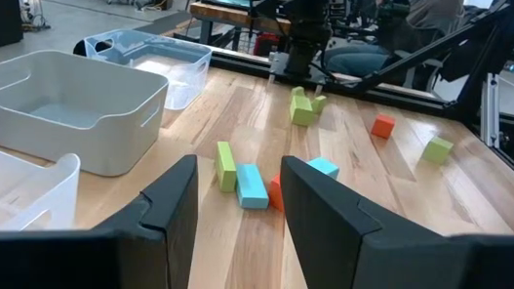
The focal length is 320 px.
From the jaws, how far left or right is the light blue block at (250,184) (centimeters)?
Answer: right: 2.4
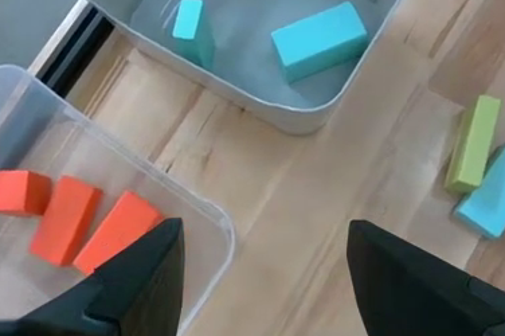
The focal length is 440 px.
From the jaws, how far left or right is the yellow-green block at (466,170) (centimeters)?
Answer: right: 13.6
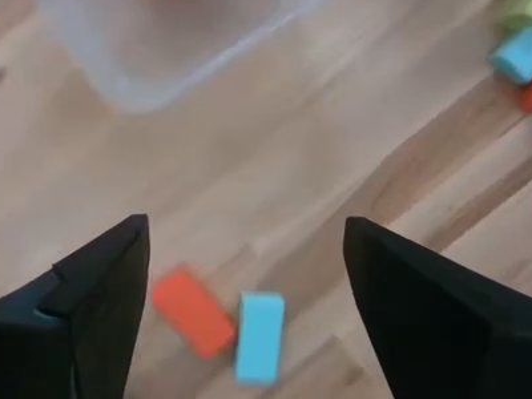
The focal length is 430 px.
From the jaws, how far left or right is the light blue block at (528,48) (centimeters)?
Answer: right: 20.5
